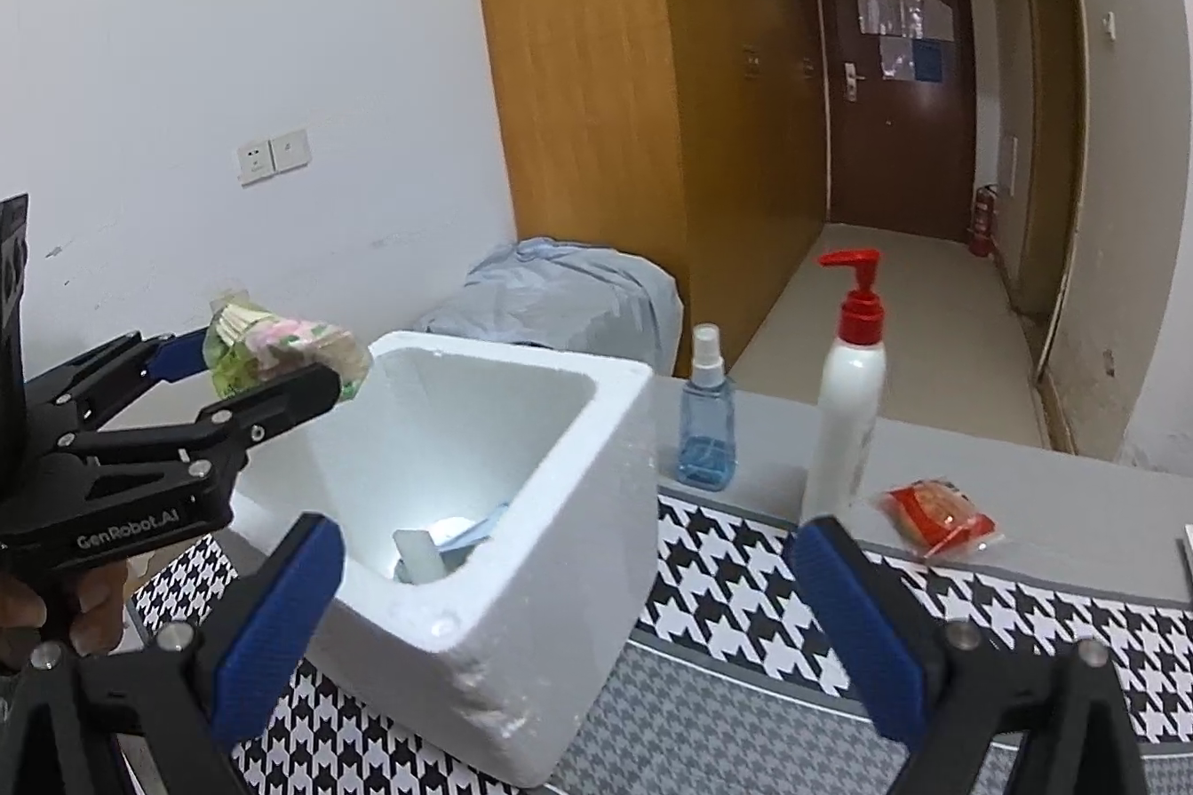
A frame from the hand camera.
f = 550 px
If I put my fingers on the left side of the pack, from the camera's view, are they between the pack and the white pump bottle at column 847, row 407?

no

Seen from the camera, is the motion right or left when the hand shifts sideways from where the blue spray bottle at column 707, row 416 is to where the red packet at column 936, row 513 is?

right

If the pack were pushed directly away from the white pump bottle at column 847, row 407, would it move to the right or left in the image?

left

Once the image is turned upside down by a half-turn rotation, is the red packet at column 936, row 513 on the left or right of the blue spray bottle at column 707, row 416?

left

